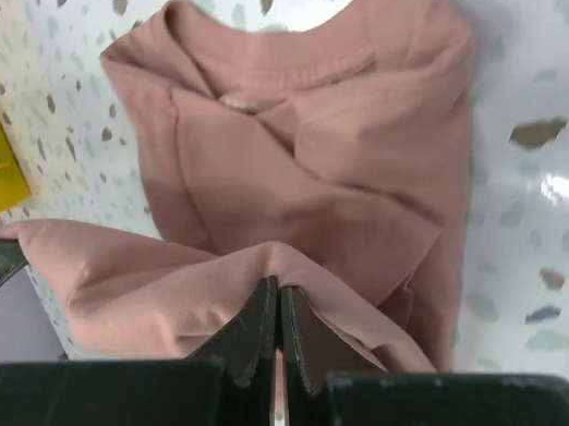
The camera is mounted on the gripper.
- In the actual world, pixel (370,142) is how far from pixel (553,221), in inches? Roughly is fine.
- Estimated: 3 inches.
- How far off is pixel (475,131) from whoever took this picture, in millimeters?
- The depth is 183 millimeters.
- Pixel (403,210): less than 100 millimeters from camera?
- No
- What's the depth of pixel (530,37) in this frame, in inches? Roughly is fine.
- Maybe 6 inches.
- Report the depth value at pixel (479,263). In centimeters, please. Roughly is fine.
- 20 centimeters from the camera.
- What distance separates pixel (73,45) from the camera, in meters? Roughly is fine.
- It's roughly 0.35 meters from the lens.
